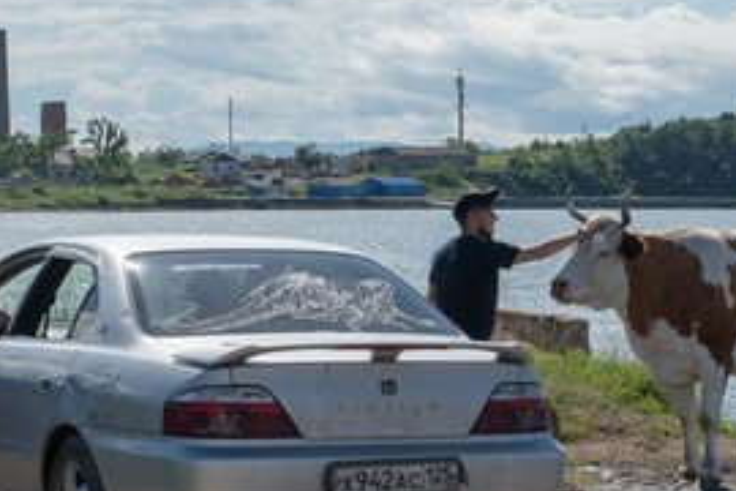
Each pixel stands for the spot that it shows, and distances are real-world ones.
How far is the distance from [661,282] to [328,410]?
7322 millimetres

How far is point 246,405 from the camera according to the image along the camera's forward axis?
1014 centimetres

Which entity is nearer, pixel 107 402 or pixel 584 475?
pixel 107 402

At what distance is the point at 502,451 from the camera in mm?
10589

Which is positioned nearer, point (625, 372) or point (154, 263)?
point (154, 263)

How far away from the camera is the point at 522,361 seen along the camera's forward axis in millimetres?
10839

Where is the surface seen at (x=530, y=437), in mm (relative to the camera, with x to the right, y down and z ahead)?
(735, 870, 10784)

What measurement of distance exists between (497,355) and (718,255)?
274 inches

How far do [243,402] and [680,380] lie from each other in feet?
24.7

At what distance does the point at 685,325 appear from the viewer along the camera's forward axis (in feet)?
56.2

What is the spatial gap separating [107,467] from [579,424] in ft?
31.9

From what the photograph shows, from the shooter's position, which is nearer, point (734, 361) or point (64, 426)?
point (64, 426)

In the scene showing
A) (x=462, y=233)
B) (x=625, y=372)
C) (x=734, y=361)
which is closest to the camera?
(x=462, y=233)

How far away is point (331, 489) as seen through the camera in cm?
1013

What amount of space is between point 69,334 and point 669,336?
260 inches

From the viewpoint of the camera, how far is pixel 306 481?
10095 millimetres

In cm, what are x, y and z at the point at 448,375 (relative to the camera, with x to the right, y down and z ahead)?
(36, 57, 1055)

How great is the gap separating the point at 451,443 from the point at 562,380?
39.6 ft

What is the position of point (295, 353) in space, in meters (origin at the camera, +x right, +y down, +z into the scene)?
(-0.31, 0.47, 10.33)

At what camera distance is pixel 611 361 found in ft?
83.4

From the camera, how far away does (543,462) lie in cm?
1069

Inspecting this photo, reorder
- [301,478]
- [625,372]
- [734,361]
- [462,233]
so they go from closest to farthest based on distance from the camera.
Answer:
[301,478], [462,233], [734,361], [625,372]

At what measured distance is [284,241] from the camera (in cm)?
1211
